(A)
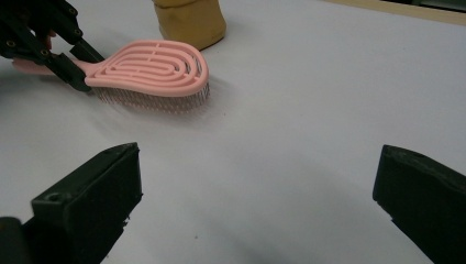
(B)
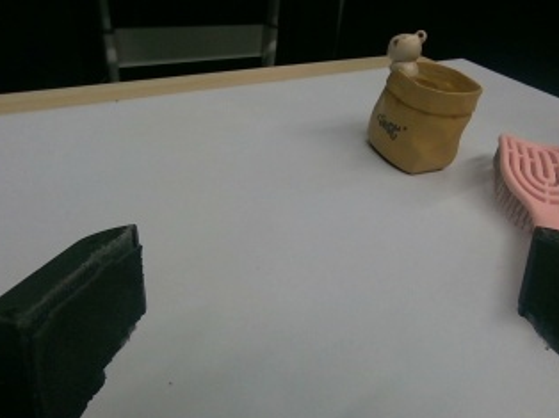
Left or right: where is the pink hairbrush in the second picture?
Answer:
right
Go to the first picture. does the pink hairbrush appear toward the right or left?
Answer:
left
